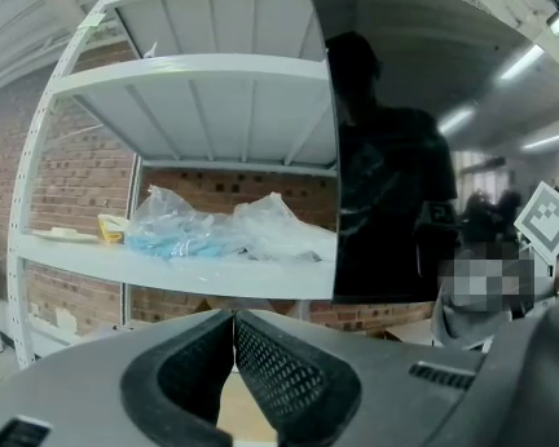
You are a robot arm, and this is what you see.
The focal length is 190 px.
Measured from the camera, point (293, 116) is 0.558 metres away.
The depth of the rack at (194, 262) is 0.282 metres.
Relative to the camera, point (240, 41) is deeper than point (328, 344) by 0.545 metres.
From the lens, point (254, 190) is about 1.005 metres away.
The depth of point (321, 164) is 0.991 metres.
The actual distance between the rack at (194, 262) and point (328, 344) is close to 0.259 metres.
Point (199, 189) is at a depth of 0.941 metres.
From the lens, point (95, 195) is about 0.804 metres away.
